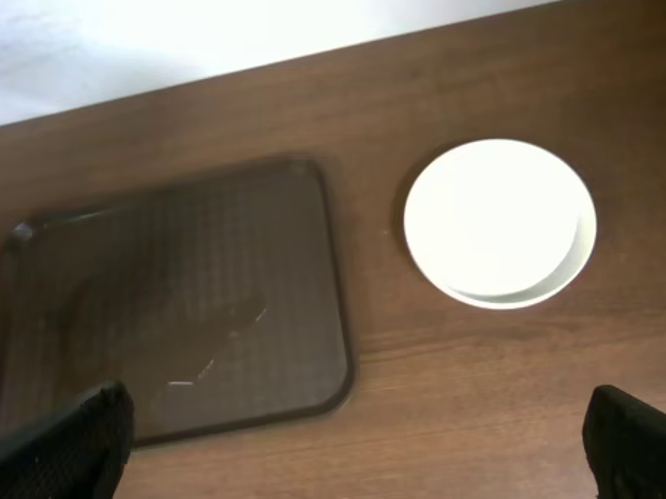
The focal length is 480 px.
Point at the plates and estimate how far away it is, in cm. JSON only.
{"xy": [499, 223], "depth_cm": 50.4}
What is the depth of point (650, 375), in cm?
42.7
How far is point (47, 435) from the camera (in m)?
0.071
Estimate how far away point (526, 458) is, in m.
0.415
